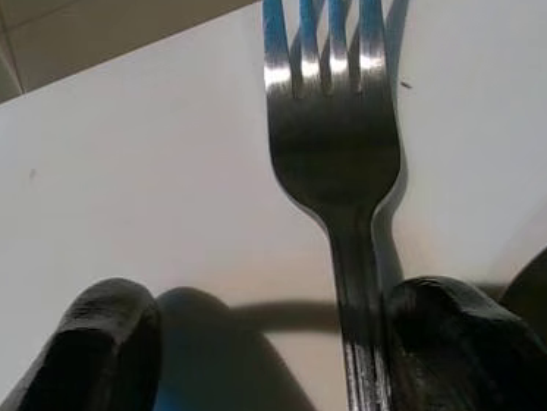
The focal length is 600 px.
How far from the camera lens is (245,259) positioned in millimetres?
108

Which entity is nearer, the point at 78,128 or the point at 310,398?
the point at 310,398

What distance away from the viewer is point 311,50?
0.14 metres

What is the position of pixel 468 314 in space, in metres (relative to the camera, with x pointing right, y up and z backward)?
(0.027, -0.015, -0.084)

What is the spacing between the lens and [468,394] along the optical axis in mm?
76

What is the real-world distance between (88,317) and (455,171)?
0.07 meters

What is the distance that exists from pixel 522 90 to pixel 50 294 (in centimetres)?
9.9

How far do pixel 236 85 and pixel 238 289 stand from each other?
4.5 centimetres

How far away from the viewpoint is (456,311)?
0.281ft

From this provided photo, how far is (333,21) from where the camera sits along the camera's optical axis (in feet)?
0.45

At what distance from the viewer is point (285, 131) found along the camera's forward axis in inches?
4.81

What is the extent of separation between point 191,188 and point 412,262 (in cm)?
4.4

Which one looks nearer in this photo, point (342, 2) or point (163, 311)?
point (163, 311)

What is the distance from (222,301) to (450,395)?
4.2cm

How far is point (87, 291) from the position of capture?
10.3 cm

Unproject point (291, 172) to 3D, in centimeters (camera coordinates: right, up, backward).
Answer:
(0.3, 0.6, -11.6)

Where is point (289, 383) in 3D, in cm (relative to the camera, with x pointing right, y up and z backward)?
(0.3, -2.9, -9.6)

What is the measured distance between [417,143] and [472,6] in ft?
0.12

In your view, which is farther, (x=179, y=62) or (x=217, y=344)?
(x=179, y=62)

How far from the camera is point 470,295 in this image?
0.306ft

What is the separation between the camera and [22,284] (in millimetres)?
109
